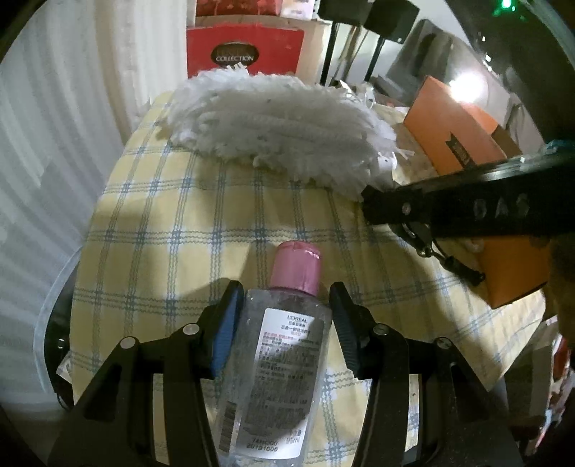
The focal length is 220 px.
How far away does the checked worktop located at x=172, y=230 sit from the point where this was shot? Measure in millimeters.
138
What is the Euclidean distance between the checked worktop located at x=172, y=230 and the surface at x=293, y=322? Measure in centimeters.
10.0
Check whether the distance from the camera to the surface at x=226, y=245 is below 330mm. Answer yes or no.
yes
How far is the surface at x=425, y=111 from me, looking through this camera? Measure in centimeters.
22.4
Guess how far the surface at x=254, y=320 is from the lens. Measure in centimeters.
9.7
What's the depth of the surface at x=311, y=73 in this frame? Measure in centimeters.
55.6
